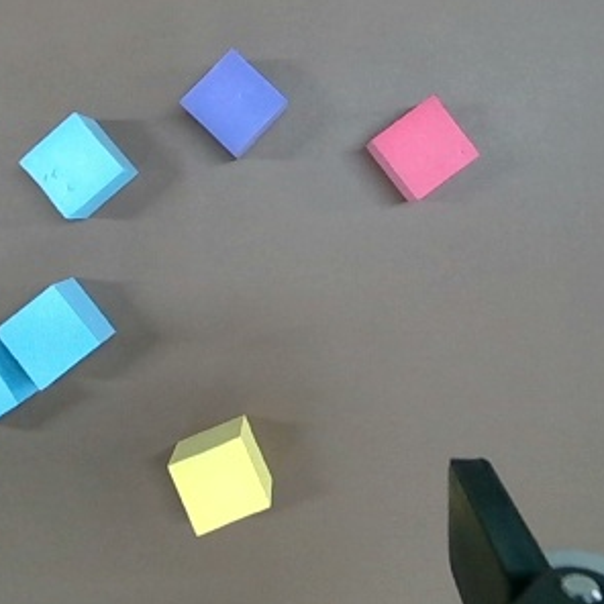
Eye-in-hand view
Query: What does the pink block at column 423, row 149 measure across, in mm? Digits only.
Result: 64
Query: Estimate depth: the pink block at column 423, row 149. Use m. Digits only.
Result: 0.606
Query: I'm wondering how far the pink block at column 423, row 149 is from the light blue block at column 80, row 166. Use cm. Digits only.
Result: 26.5
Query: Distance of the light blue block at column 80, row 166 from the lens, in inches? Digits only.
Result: 24.2
